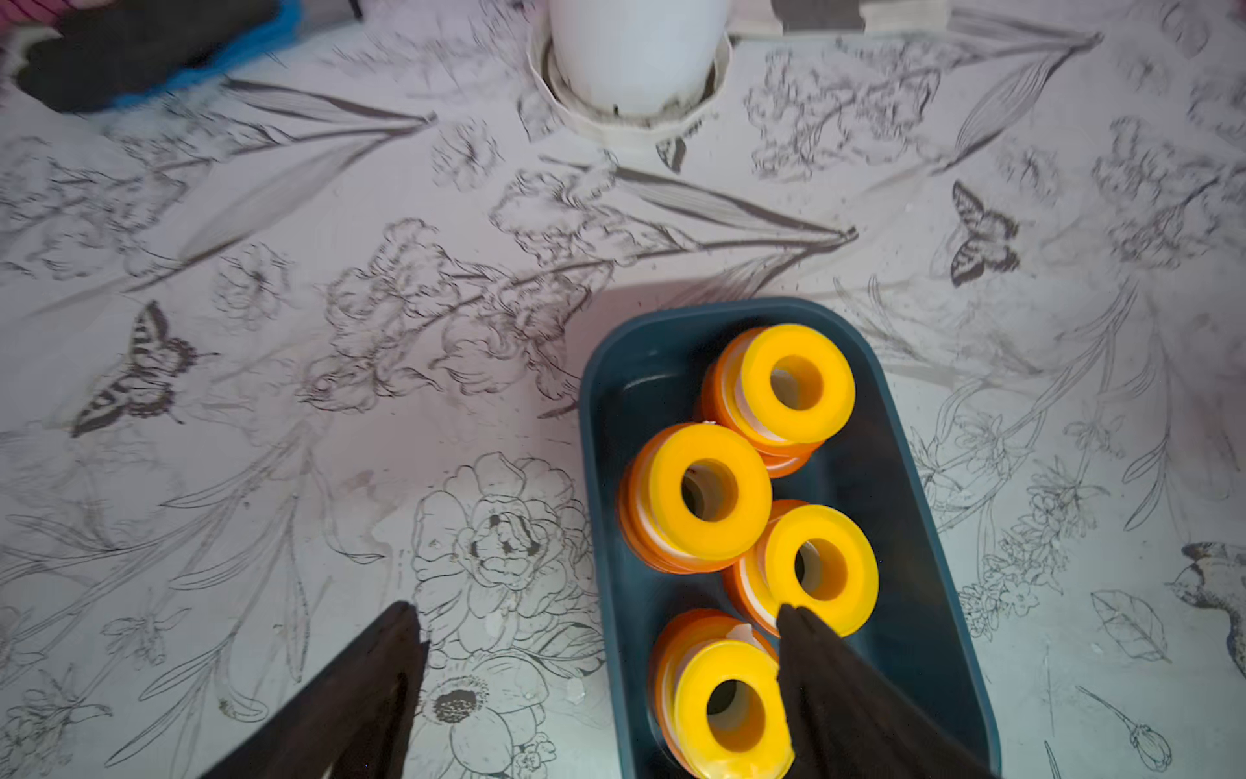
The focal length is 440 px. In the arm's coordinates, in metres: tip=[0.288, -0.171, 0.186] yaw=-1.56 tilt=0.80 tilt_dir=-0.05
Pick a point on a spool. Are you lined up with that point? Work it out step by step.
Spool: at (720, 517)
Going straight down, the gripper lands at: (586, 574)
Offset right in the image ~ 0.064 m
Offset up in the image ~ 0.027 m
Image right, in the arm's axes = (cos(yaw), sin(yaw)) = (cos(-1.56), sin(-1.56)) = (0.011, -1.000)
Image up, in the arm's axes = (-sin(yaw), cos(yaw)) = (1.000, 0.011)
Move = offset right * image right + offset up * image up = 0.064 * (0.011, -1.000) + 0.027 * (1.000, 0.011) = (0.028, -0.064) m
Target = tip + move = (0.288, -0.171) + (0.028, -0.064) = (0.316, -0.235) m
Distance to move = sqrt(0.028**2 + (-0.064)**2) = 0.070 m
Lined up (within 0.02 m)? 0.070 >= 0.02, so no
